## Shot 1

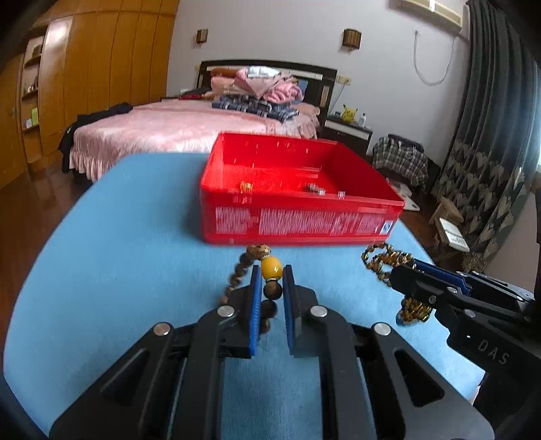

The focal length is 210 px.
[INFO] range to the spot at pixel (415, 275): 104 mm
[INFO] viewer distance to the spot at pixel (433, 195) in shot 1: 1708 mm
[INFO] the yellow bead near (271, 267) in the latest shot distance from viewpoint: 118 mm
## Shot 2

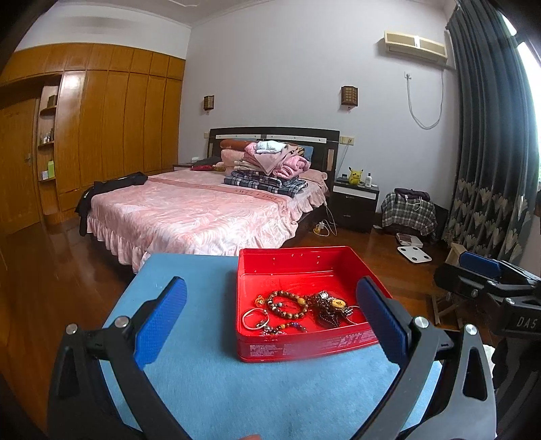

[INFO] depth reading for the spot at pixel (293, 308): 346 mm
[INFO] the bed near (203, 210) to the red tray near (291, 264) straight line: 650 mm
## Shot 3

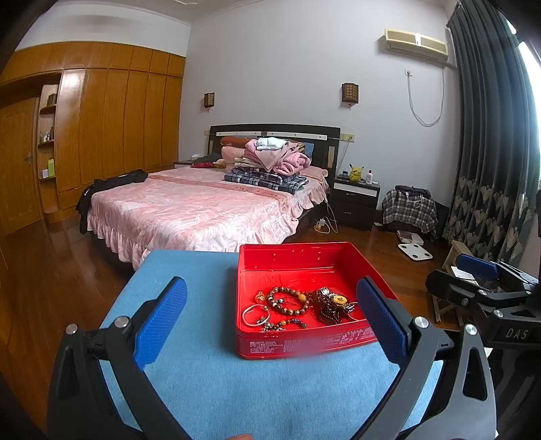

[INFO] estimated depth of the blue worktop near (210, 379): 201 mm
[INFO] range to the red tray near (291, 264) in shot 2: 445 mm
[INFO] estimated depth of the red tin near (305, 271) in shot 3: 450 mm
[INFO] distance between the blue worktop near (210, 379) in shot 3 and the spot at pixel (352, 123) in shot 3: 2496 mm
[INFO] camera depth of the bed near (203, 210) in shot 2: 958 mm
